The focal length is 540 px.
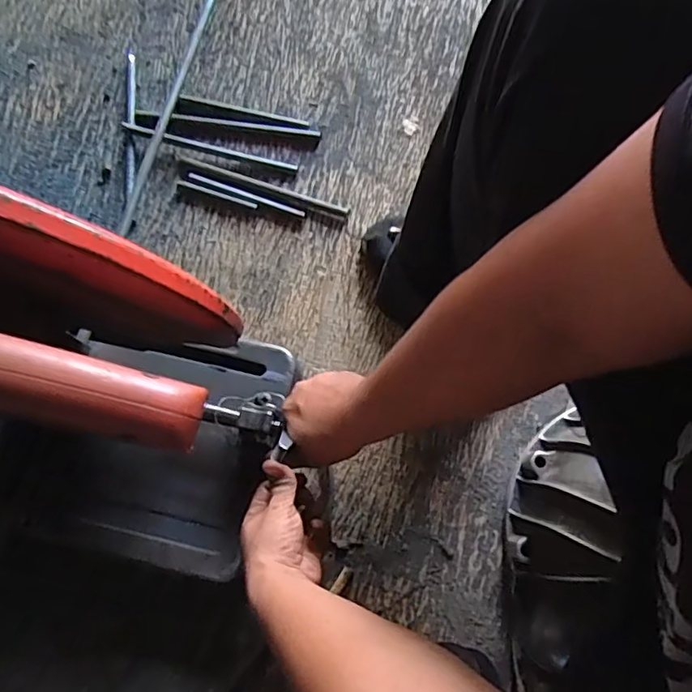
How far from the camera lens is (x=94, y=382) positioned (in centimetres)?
25.1

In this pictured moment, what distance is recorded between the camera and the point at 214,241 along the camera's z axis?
707 mm

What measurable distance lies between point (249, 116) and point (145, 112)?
142mm

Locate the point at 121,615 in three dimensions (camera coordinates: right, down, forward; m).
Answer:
(-0.243, 0.291, 0.585)

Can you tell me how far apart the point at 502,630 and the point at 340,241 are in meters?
0.496

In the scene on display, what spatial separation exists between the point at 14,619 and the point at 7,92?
681 mm

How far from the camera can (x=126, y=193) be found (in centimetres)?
71.6

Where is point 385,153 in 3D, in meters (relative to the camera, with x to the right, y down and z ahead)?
(0.054, -0.265, 0.746)

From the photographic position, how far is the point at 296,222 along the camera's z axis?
0.715 meters

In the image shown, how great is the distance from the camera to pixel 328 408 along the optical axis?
1.590 feet

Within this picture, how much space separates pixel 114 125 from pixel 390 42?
409 mm

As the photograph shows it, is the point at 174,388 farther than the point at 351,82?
No

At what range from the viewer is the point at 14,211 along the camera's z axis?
0.918ft

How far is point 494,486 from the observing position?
0.632m

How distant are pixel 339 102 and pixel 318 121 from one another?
43 millimetres

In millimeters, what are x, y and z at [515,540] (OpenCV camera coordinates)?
(185, 212, 592)

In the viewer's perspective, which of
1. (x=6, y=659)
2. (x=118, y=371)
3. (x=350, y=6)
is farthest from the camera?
(x=350, y=6)

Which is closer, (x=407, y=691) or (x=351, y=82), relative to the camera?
(x=407, y=691)

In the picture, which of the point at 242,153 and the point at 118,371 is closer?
the point at 118,371

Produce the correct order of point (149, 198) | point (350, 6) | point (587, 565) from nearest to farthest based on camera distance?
point (587, 565)
point (149, 198)
point (350, 6)

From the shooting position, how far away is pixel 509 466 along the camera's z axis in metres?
0.640

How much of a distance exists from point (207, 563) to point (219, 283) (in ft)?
1.096

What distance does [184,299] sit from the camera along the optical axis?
0.354 m
